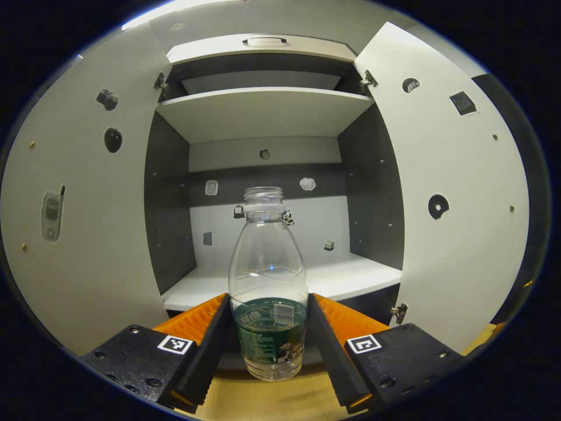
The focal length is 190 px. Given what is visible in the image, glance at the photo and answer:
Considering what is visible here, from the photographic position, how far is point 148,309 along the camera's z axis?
189 mm

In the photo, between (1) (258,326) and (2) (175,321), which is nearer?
(2) (175,321)

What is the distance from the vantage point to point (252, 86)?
45.8 centimetres

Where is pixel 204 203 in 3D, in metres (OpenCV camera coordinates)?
(-0.222, -0.023, 0.511)

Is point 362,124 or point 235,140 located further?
point 235,140

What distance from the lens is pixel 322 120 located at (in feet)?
1.482

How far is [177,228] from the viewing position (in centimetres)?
41.0

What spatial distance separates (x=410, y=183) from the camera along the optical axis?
28.3cm

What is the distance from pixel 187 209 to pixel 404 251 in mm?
556

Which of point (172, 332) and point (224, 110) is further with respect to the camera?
point (224, 110)

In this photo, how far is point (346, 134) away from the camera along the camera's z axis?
0.514 m

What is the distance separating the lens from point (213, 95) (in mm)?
294

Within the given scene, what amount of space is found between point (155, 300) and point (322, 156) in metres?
0.606

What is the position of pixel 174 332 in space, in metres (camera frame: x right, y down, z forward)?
(-0.059, 0.079, 0.071)

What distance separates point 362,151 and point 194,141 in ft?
1.617

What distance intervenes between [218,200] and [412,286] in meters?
0.537

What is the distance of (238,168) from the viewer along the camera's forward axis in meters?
0.528

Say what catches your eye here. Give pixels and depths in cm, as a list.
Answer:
- cabinet (259,117): 41.7 cm
- bottle (267,275): 11.3 cm
